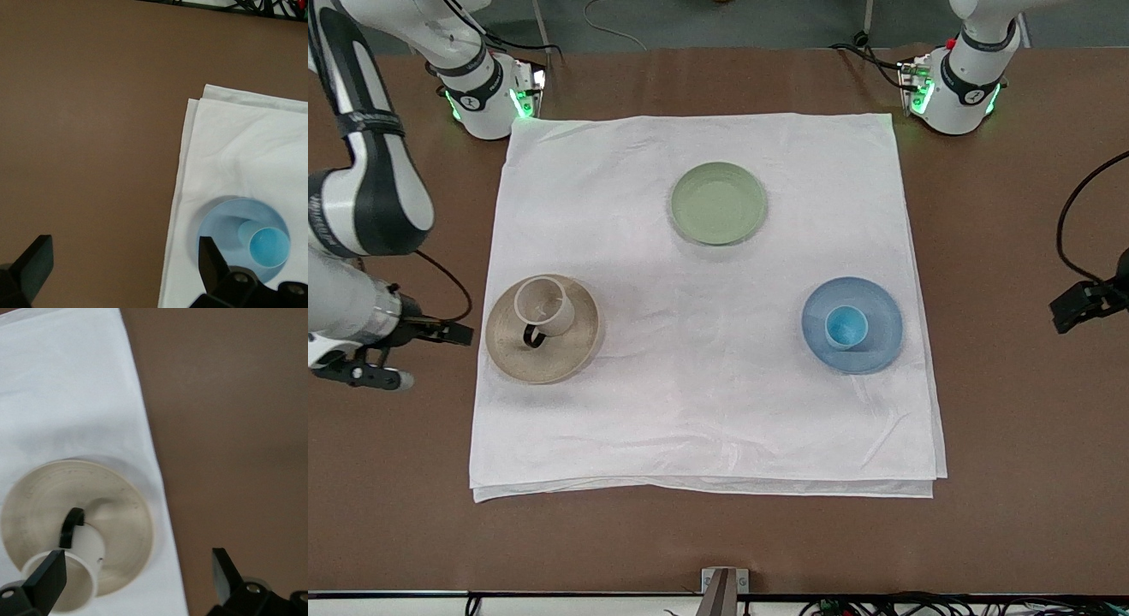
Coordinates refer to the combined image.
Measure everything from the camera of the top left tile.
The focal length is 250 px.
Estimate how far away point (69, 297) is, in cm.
55.2
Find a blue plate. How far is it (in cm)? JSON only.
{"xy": [222, 218], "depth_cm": 53.0}
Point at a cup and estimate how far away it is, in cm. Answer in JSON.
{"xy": [268, 246], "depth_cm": 49.0}
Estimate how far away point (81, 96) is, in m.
0.541
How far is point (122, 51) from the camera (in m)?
0.534
